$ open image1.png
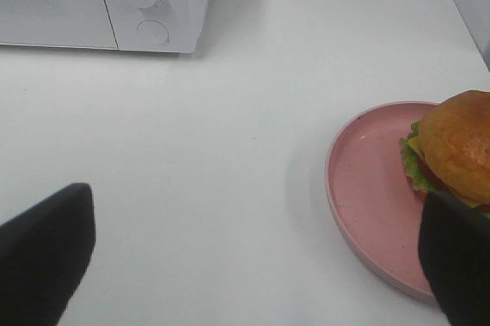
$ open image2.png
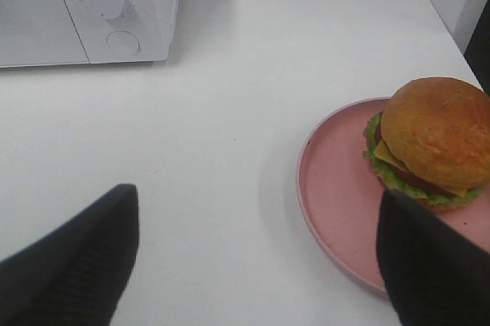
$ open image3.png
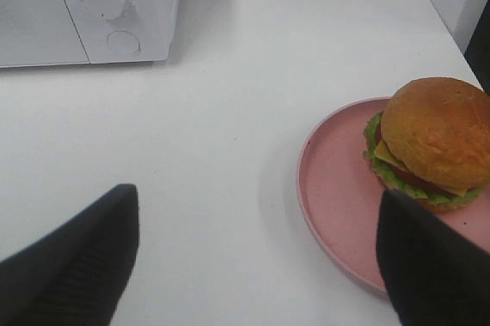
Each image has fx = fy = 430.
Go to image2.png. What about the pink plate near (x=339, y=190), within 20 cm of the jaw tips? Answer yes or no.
No.

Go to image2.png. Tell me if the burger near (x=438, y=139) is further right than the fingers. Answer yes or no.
Yes.

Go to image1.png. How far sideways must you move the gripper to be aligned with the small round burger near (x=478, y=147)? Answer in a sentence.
The arm's lateral step to align the jaws with the small round burger near (x=478, y=147) is 15.8 cm right.

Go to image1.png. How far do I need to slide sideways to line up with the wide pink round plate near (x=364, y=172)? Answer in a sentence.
Taken left-right from the claw, the wide pink round plate near (x=364, y=172) is located 10.0 cm right.

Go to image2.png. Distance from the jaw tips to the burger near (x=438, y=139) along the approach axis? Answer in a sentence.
The approach-axis offset between the TCP and the burger near (x=438, y=139) is 20.1 cm.

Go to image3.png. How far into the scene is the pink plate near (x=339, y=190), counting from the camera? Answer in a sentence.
In camera coordinates, the pink plate near (x=339, y=190) has a depth of 40.3 cm.

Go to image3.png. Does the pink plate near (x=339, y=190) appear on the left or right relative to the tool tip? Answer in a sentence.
Relative to my fingers, the pink plate near (x=339, y=190) is on my right.

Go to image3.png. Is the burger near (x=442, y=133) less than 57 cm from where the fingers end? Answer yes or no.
Yes.

